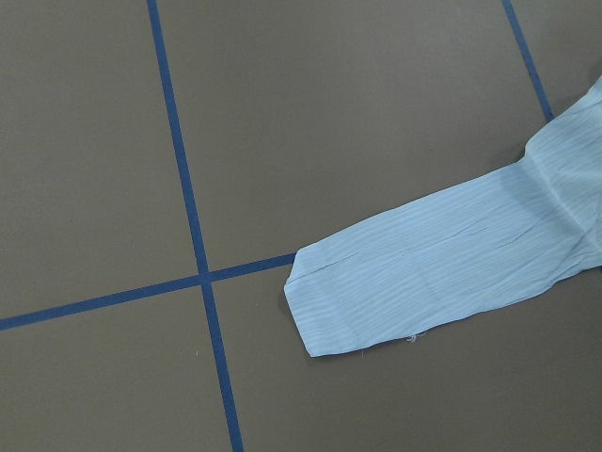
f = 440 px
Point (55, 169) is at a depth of 439 mm.
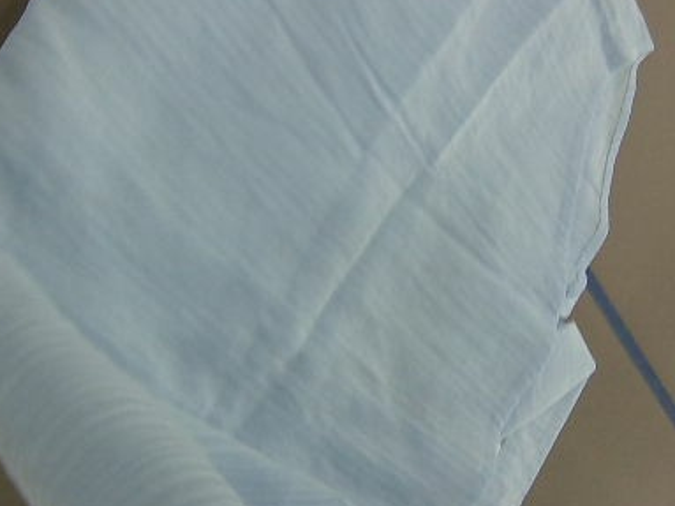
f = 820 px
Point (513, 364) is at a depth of 438 mm.
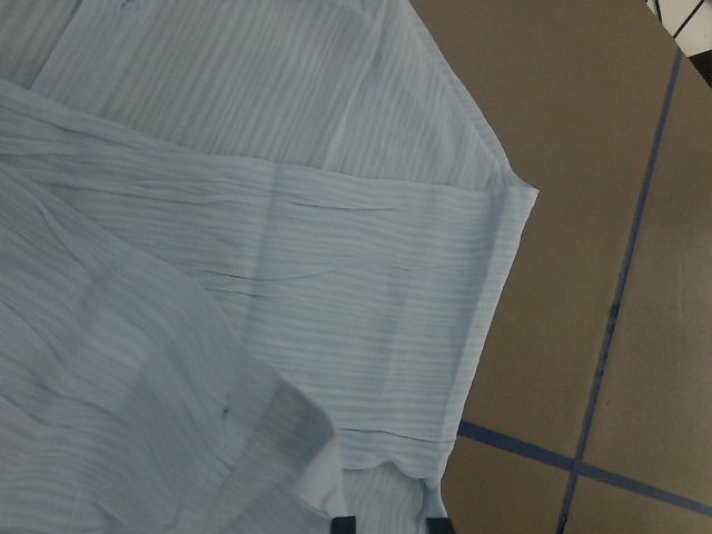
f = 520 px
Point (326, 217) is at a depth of 321 mm.
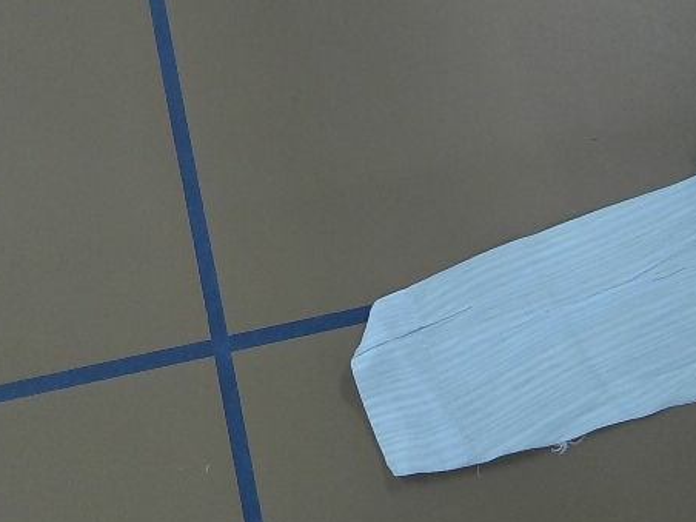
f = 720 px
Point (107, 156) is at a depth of 450 mm.
